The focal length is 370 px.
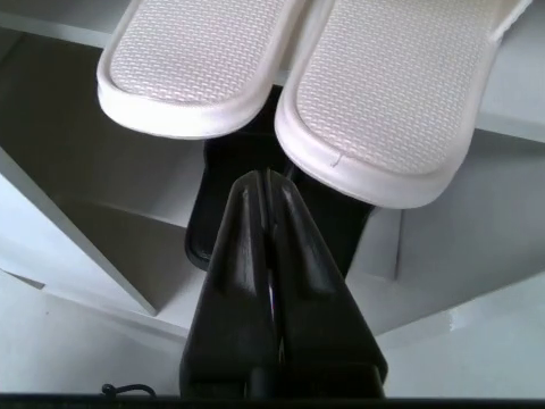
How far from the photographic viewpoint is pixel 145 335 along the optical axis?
0.63 meters

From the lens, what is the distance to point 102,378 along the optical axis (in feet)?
2.00

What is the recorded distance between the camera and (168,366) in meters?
0.62

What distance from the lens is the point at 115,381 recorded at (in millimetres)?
612

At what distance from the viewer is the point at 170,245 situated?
0.64 m

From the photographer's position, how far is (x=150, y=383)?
606 mm

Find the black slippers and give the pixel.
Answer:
[215,222]

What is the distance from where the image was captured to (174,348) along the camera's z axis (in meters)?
0.62

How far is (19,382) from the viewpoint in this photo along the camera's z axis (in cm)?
60.2
